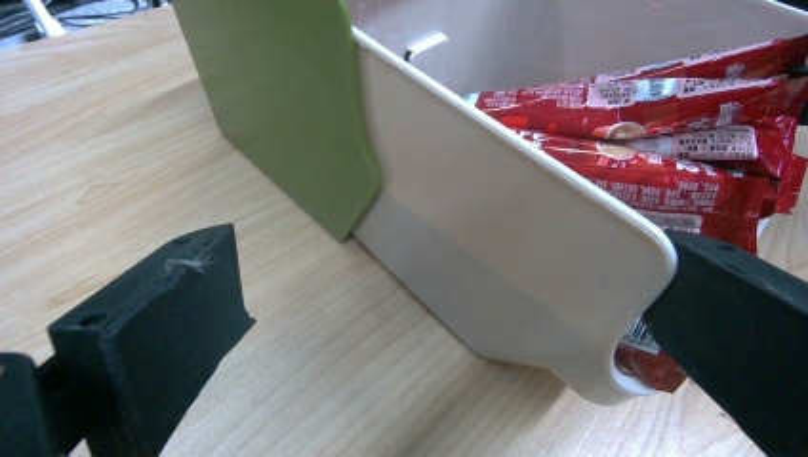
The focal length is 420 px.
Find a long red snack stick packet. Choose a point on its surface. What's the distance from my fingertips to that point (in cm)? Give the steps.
Where the fingertips would meet: pixel (439, 256), depth ≈ 11.4 cm
Long red snack stick packet: pixel (622, 109), depth ≈ 14.8 cm
Ahead = object depth - fingertip depth = 14.8 - 11.4 = 3.4 cm
Right of the fingertips ≈ 6.9 cm
Down from the fingertips ≈ -5.0 cm
Total distance = sqrt(ahead^2 + right^2 + down^2) = sqrt(3.4^2 + 6.9^2 + (-5.0)^2) = 9.2 cm
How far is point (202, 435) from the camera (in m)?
0.157
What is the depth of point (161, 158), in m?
0.245
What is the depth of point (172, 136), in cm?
25.7
